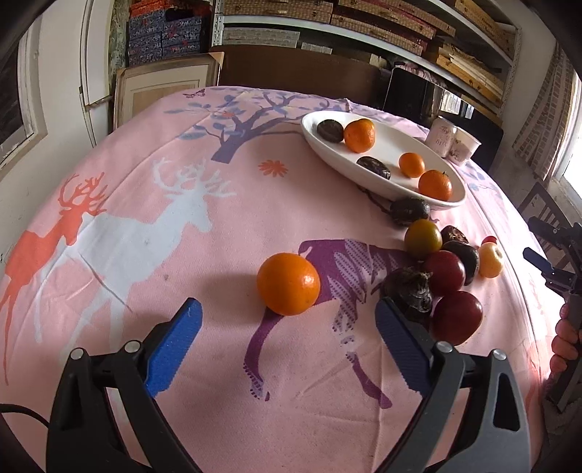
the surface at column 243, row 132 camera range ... 29 cm
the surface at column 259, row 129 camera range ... 31 cm
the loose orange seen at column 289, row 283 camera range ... 12 cm
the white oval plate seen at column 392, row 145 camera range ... 35 cm
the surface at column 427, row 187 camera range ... 22 cm
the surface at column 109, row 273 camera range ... 12 cm
